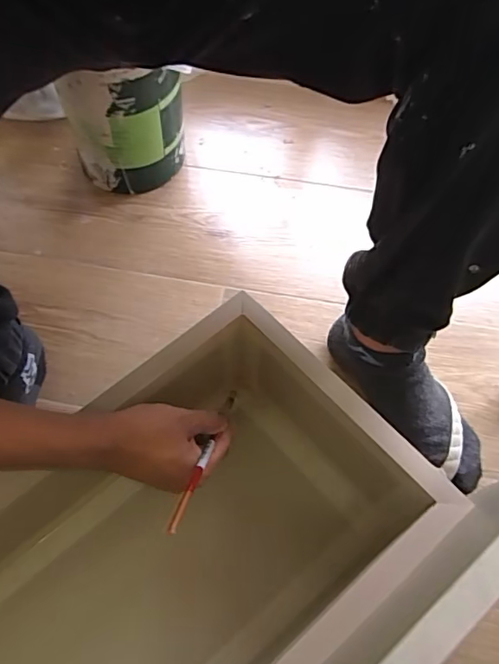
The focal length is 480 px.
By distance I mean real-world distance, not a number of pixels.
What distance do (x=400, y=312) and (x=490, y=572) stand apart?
0.252 metres

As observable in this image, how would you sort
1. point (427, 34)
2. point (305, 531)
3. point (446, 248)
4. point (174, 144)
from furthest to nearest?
point (174, 144), point (305, 531), point (446, 248), point (427, 34)

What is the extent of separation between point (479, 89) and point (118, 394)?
13.23 inches

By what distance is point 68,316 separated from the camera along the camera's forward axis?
0.637 metres

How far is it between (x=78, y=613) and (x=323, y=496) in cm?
28.4

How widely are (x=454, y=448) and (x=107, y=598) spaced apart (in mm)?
403

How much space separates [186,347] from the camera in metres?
0.447

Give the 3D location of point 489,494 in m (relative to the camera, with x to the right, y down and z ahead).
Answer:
(0.182, 0.125, 0.379)

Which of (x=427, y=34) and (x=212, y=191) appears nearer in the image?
(x=427, y=34)

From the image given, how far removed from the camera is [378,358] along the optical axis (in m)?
0.534

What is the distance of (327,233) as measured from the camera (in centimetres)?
72.4

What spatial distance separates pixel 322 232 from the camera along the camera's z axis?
727 millimetres

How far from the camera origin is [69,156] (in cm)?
75.4

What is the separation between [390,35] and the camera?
32.7cm

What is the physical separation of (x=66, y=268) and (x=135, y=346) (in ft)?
0.549

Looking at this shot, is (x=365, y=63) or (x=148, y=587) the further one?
(x=148, y=587)

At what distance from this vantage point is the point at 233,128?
817mm

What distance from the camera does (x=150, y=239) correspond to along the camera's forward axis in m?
0.699

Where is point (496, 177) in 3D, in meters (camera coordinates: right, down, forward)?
(0.161, -0.100, 0.344)

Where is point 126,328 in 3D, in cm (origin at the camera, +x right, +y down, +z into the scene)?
(-16.4, -0.4, 63.3)

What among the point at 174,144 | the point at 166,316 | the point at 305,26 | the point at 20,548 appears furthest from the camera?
the point at 174,144

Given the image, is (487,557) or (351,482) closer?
(487,557)

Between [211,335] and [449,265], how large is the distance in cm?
20.9
